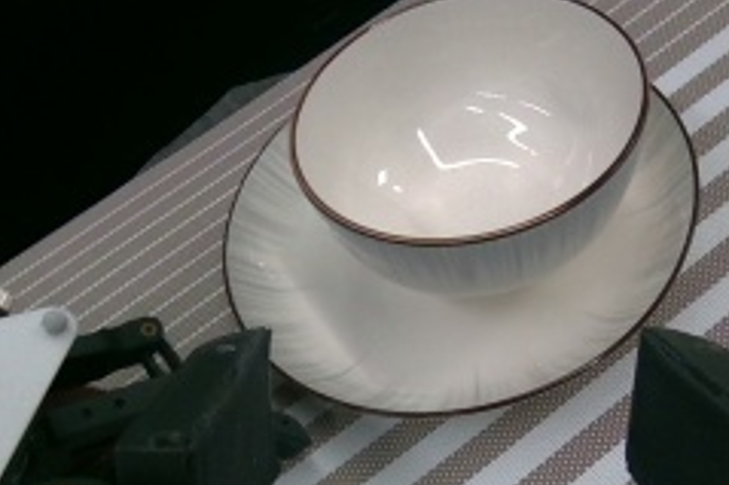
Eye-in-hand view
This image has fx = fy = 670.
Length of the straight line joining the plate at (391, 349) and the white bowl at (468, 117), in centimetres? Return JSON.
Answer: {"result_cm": 9}
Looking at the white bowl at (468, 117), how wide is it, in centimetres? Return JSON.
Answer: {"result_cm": 11}
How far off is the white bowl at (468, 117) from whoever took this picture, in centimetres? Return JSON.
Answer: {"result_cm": 25}
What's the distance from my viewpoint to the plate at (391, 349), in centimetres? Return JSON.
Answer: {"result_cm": 25}
